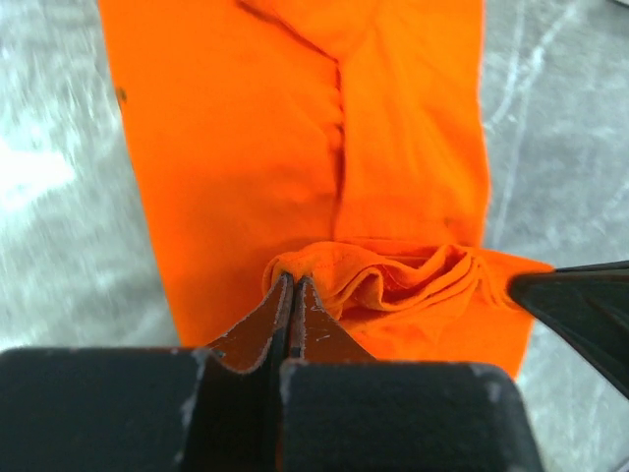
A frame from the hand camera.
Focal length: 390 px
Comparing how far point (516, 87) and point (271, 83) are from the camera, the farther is point (516, 87).
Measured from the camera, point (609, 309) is 16.6 centimetres away.
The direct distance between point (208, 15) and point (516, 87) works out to 22.8 centimetres.
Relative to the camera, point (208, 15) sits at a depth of 16.8 centimetres.
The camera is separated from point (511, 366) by 23.2 centimetres.
